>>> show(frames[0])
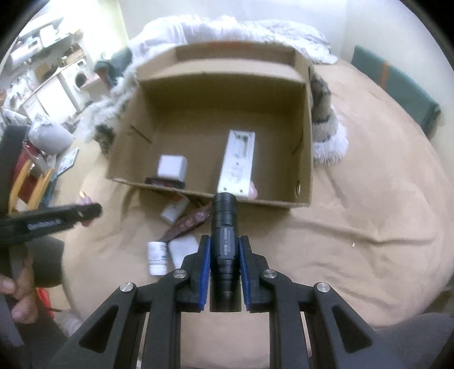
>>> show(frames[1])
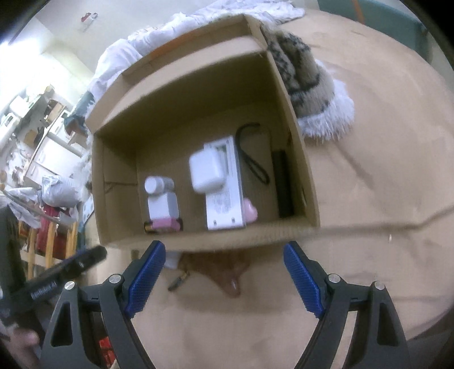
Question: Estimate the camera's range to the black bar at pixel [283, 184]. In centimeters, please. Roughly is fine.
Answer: 21 centimeters

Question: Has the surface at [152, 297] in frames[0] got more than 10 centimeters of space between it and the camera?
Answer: No

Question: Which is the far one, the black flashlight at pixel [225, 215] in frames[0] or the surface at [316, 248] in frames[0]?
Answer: The surface at [316, 248] in frames[0]

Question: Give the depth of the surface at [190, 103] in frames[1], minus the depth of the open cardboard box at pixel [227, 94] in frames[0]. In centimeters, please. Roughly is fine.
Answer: -5 centimeters

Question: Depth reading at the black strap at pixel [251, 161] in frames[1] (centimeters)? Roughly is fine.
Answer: 23 centimeters

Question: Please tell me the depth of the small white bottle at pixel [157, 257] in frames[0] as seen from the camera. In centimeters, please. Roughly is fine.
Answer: 21 centimeters

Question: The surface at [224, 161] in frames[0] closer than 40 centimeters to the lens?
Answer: Yes

